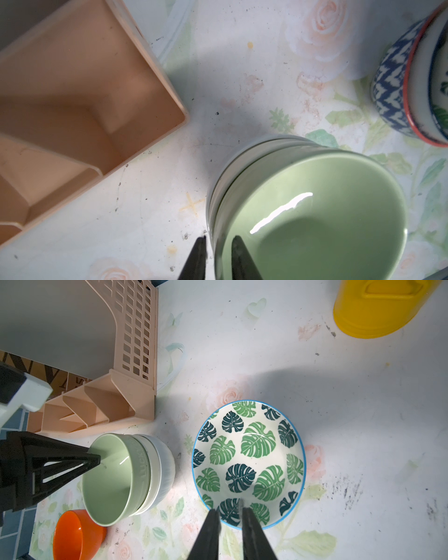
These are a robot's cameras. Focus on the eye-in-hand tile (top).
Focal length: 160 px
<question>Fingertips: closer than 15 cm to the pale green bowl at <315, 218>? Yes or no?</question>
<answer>Yes</answer>
